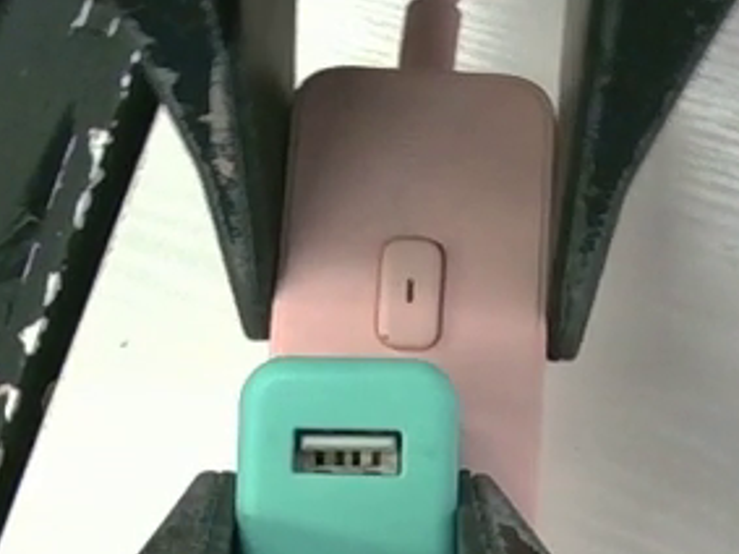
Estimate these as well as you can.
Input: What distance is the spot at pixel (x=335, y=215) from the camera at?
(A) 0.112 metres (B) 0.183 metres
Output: (B)
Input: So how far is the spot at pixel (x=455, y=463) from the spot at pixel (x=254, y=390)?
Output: 0.025 metres
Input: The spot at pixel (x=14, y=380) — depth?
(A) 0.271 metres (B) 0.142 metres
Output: (A)
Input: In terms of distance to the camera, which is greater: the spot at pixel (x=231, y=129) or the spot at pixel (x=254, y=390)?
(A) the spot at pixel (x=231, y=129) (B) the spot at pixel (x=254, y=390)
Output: (A)
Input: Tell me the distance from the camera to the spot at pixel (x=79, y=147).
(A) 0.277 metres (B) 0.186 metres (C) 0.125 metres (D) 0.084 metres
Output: (A)
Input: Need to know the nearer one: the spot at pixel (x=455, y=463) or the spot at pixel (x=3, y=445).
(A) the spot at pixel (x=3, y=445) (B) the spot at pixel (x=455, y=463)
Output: (B)
